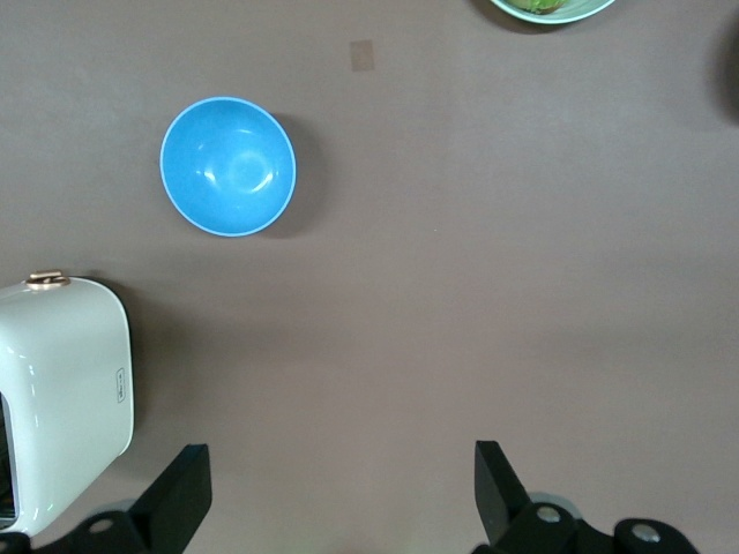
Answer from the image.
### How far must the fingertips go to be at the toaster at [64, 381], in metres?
~0.387 m

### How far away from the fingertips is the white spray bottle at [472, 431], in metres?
not in view

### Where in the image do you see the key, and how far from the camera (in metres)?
key not found

